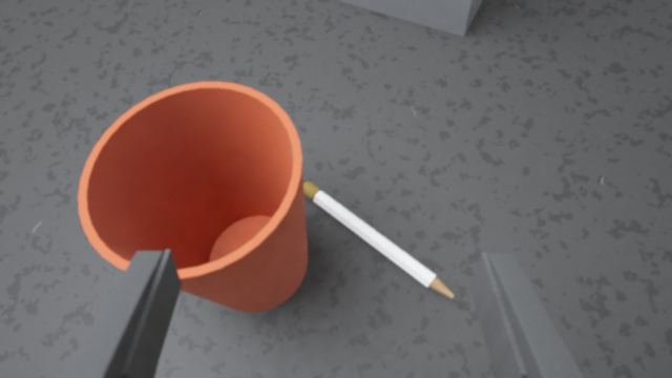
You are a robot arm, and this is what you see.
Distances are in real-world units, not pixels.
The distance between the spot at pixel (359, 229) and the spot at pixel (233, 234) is 7cm.
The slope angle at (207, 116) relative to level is 83°.
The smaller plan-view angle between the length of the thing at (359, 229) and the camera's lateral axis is 41°.
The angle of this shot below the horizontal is 62°.
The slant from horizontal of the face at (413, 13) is 90°.
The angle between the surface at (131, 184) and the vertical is 7°.
